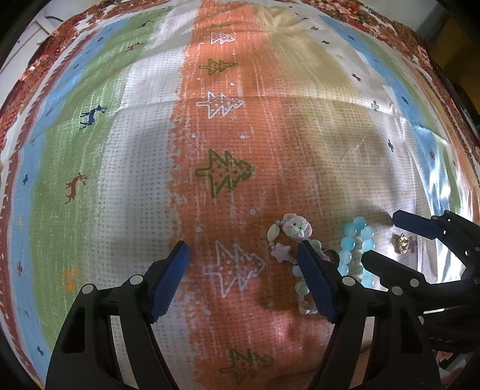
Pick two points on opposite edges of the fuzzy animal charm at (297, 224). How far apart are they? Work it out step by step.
Physical span ≈ 1.7 cm
Opposite edges: (292, 238), (301, 216)
Span in the image = √((301 − 292)² + (238 − 216)²) = 24 px
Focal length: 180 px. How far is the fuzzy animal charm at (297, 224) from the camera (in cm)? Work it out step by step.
Distance from the camera = focal length × physical span / span in the image = 180 × 1.7 / 24 = 12.8 cm
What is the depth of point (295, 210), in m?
0.130
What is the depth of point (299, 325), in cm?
10.8
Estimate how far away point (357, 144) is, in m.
0.153
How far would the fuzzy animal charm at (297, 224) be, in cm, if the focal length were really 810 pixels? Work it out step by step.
Distance from the camera = focal length × physical span / span in the image = 810 × 1.7 / 24 = 57.4 cm
